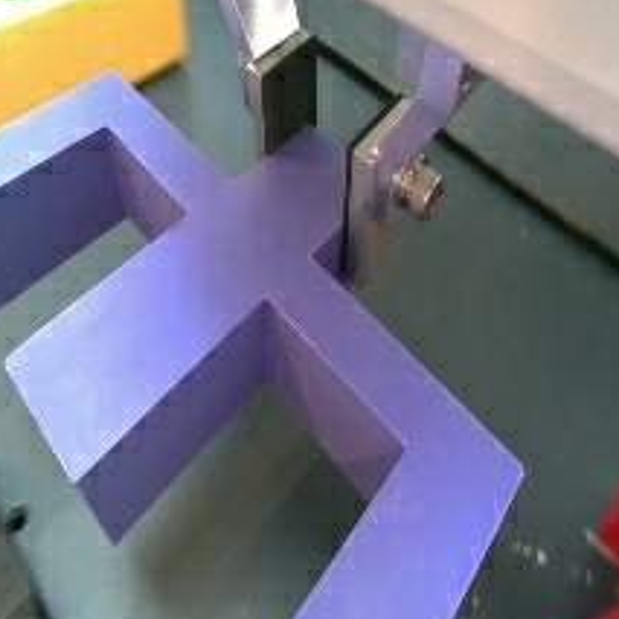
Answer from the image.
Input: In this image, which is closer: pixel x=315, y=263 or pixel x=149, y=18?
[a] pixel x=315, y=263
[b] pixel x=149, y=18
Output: [a]
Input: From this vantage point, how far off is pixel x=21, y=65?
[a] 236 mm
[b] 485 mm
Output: [a]
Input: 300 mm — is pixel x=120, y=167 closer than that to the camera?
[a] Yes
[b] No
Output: [a]
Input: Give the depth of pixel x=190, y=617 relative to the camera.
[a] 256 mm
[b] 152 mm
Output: [b]
